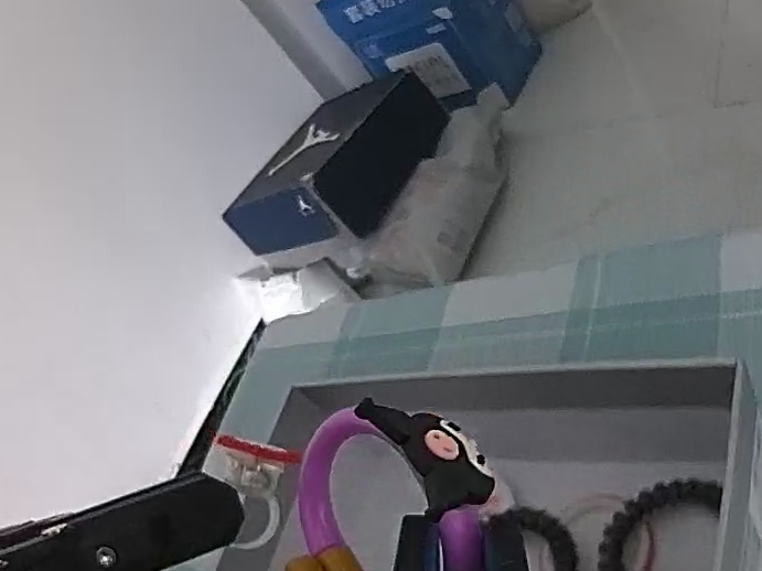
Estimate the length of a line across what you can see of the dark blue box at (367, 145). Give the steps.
Real size ≈ 40.7 cm
Edge pixels: (263, 258), (424, 85)
Apparent size = √((424 − 263)² + (258 − 85)²) = 236 px
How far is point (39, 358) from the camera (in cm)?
88.0
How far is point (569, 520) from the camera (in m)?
0.242
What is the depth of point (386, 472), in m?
0.295
